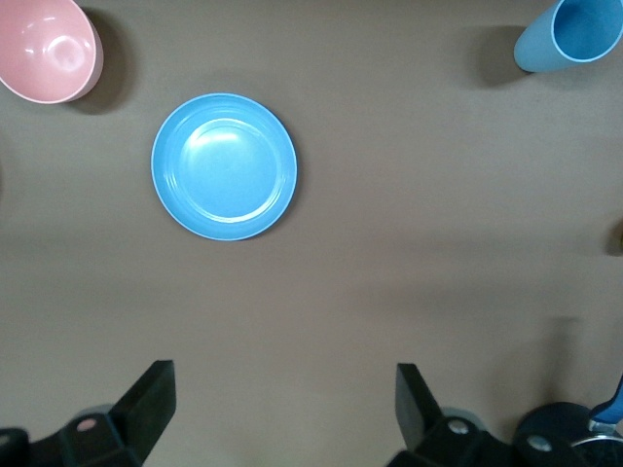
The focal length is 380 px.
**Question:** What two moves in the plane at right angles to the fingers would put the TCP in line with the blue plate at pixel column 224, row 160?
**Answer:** Left 112 mm, up 122 mm

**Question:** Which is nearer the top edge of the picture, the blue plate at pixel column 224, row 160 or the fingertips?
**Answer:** The blue plate at pixel column 224, row 160

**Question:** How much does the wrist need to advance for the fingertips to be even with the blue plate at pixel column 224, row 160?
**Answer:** 385 mm

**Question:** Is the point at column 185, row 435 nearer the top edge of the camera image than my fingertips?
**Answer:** No

